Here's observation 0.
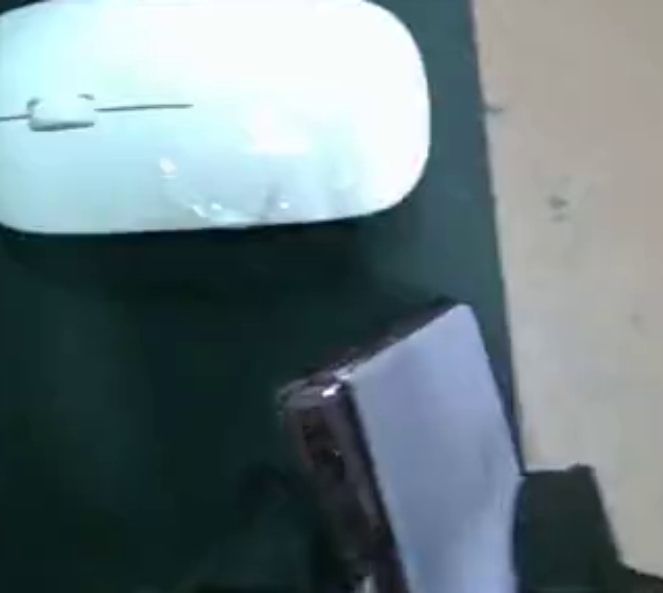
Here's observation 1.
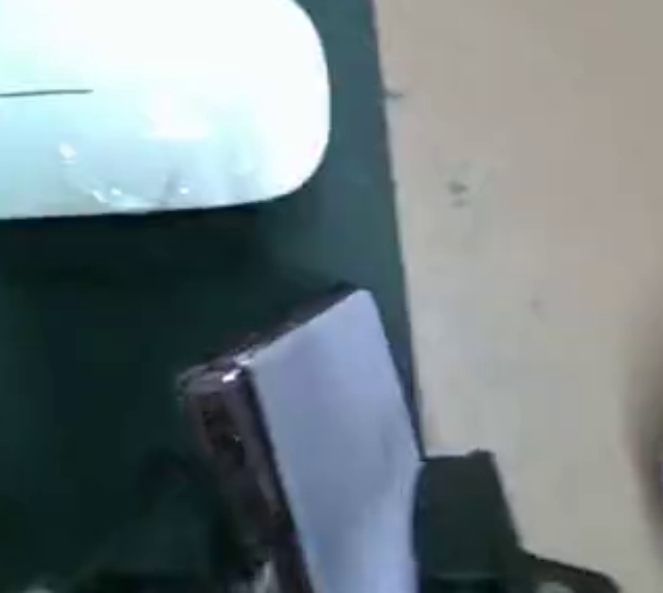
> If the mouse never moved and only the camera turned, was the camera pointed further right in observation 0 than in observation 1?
No
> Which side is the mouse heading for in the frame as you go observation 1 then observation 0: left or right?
Right
